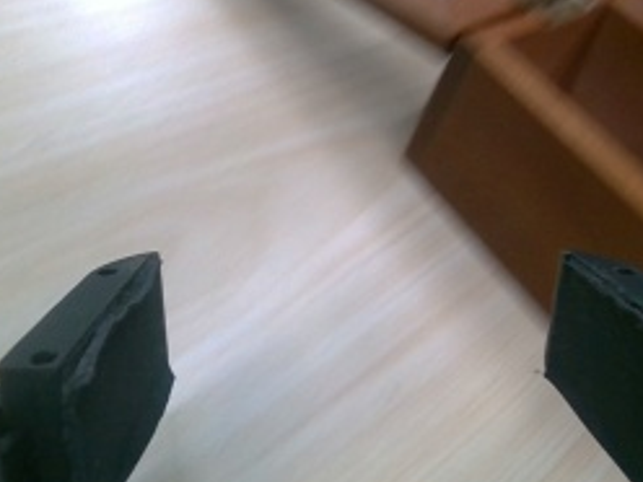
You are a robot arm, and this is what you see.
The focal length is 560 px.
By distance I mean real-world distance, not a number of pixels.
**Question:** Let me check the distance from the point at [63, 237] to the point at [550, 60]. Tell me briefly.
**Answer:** Looks like 15.7 centimetres.

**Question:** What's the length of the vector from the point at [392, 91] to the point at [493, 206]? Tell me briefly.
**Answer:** Around 6.8 centimetres.

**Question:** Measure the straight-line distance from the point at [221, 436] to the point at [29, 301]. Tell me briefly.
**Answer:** Looks like 6.0 centimetres.

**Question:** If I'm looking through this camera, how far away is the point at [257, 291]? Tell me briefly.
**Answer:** Somewhere near 15.5 centimetres.

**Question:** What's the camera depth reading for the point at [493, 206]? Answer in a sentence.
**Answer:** I'd say 16.5 centimetres.

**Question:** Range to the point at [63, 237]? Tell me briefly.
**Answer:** About 15.2 centimetres from the camera.

